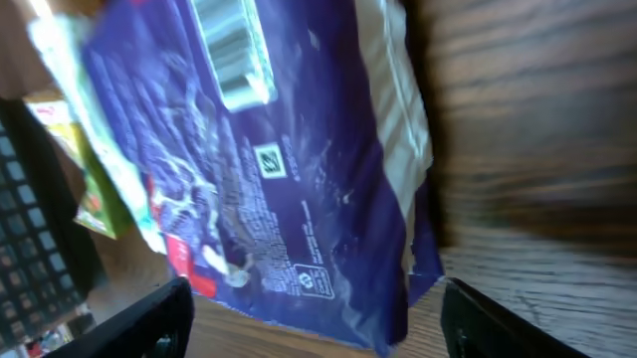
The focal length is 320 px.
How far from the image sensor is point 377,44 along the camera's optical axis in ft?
0.265

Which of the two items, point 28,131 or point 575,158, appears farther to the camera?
point 28,131

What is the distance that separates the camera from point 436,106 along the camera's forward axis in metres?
0.109

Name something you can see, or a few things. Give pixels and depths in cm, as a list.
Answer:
- purple packet (289, 170): 7.8 cm

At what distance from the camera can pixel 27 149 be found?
0.475m

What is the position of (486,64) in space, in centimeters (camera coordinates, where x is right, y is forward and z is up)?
(5.1, 9.6, 3.4)

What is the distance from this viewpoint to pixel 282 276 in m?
0.094

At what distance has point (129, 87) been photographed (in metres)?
0.110

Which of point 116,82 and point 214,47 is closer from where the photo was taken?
point 214,47

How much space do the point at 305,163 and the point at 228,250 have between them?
0.157 feet

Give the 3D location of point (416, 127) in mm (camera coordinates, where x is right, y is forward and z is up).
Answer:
(29, 91, 14)

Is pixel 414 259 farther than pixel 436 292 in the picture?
No

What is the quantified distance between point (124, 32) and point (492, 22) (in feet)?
0.365

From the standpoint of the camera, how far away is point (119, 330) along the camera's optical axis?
0.206 ft

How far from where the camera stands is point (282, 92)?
2.85 inches

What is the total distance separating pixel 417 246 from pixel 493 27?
71mm

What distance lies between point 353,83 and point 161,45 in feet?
0.189

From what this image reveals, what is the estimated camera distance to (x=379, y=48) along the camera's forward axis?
8.1 cm
